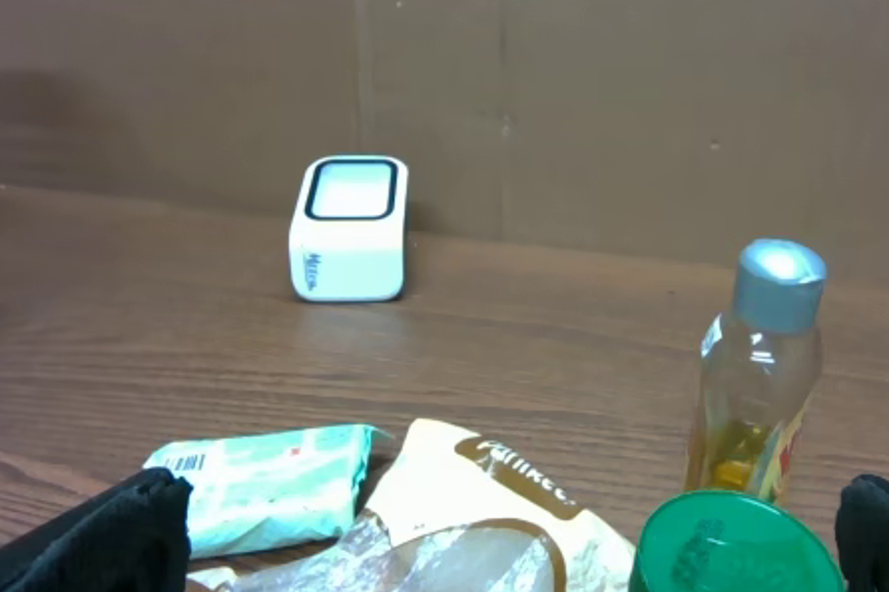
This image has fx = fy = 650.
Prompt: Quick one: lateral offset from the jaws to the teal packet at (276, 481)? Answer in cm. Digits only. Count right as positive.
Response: -12.3

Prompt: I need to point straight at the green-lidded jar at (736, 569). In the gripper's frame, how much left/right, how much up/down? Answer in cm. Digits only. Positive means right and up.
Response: [6.6, -10.2]

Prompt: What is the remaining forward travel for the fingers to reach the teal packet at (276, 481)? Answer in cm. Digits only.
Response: 16.8

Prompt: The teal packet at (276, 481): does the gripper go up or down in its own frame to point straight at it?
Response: down

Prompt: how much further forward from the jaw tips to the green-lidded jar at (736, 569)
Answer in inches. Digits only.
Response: 3.0

